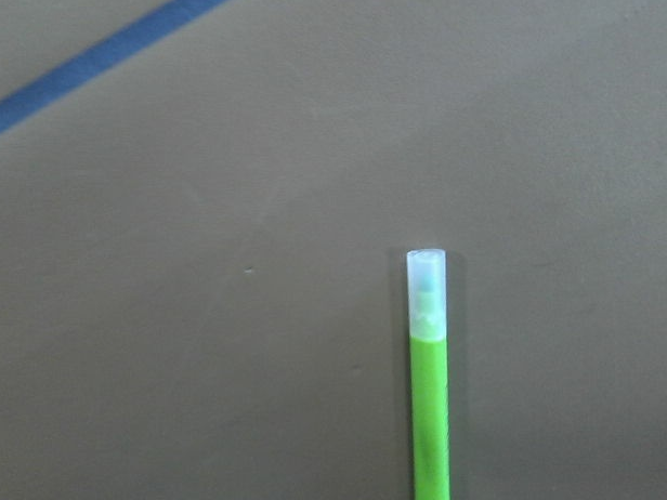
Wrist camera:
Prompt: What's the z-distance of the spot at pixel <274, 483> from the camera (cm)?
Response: 21.8

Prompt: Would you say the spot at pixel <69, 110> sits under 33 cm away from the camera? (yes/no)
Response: Yes

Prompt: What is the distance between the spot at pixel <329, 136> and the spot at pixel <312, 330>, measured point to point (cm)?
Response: 7.7

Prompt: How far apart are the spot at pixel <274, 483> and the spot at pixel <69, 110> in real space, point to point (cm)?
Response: 17.0

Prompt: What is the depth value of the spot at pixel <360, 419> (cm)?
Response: 21.5

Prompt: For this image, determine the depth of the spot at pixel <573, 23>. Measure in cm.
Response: 18.5

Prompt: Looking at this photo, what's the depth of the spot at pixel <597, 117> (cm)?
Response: 19.4

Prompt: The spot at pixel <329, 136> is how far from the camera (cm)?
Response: 18.8

